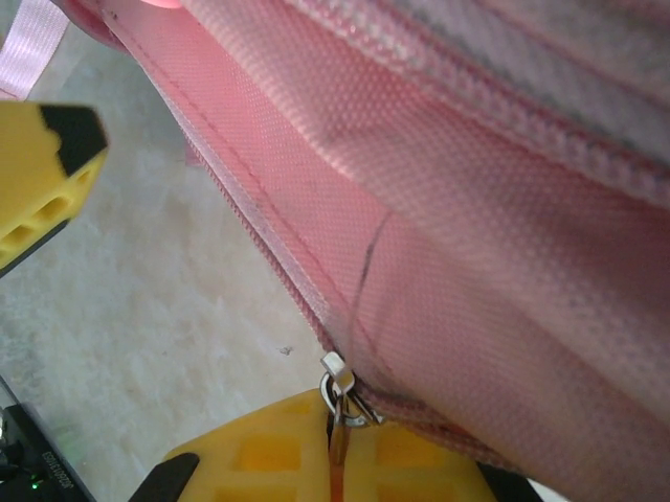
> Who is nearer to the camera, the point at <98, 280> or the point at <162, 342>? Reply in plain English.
Comparing the point at <98, 280> with the point at <162, 342>, the nearer to the camera is the point at <162, 342>.
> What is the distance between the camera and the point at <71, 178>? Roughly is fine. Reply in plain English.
The picture puts the point at <71, 178> at a depth of 0.12 m.
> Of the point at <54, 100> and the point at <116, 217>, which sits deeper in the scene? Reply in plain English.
Comparing the point at <116, 217> and the point at <54, 100>, the more distant object is the point at <54, 100>.
